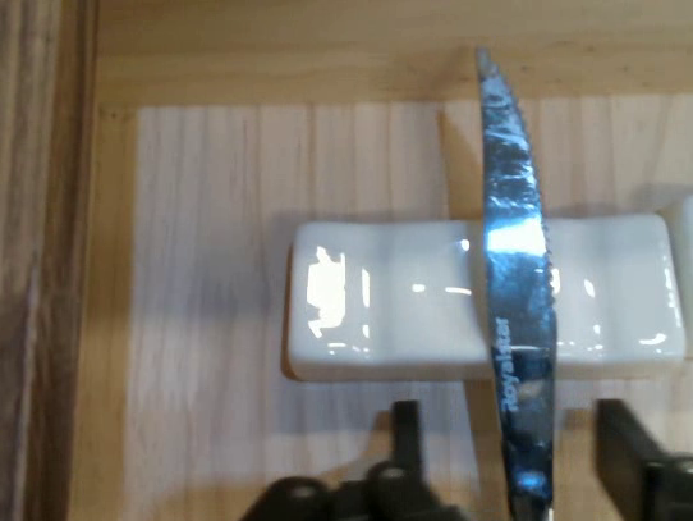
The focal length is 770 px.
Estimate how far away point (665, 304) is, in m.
0.205
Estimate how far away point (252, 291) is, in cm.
23.2
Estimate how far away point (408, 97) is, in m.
0.238
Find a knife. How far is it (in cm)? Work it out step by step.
Pixel: (514, 246)
Endpoints: (488, 307), (552, 302)
Apparent span = √((552 - 488)² + (307 - 302)²) = 64 px
Real span ≈ 1.6 cm
Distance = focal length × real span / apparent span = 770 × 1.6 / 64 = 19.2 cm
